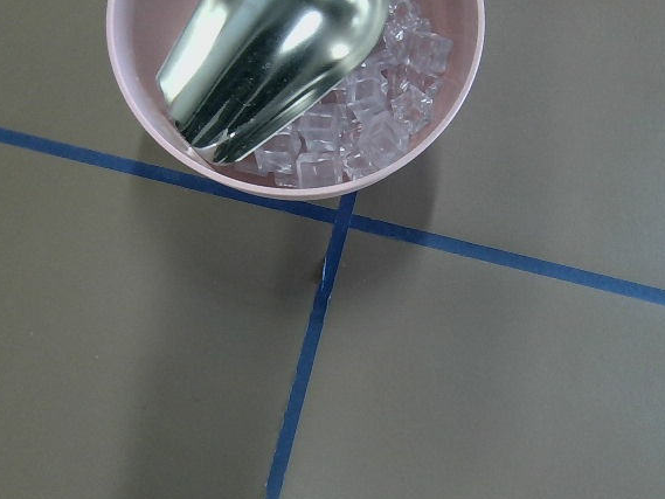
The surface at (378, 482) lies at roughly thirty-four centimetres from the camera.
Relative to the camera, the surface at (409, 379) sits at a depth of thirty-five centimetres.
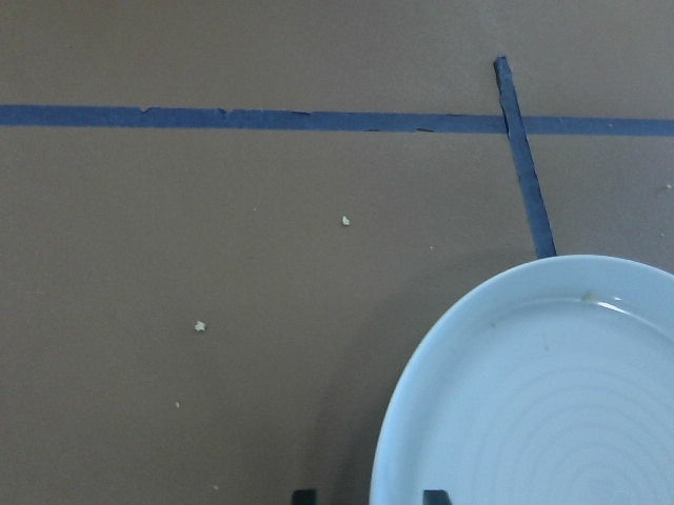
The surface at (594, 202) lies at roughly twenty-three centimetres from the camera.
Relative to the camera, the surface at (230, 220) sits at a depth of nineteen centimetres.
